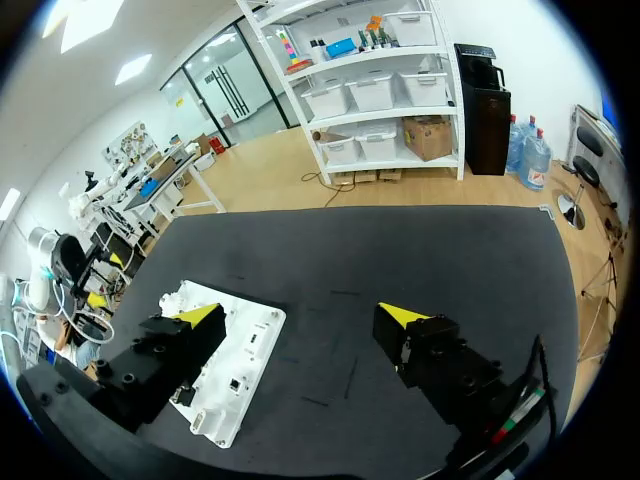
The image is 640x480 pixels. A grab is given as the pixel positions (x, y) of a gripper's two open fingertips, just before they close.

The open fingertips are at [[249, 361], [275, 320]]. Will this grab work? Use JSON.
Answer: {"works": true}

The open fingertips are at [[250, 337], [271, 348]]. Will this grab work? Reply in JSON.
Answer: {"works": true}

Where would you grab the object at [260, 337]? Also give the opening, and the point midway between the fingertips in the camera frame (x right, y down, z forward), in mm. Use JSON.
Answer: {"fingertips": [[256, 365], [268, 318]], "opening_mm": 76, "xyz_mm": [-66, 155, 273]}

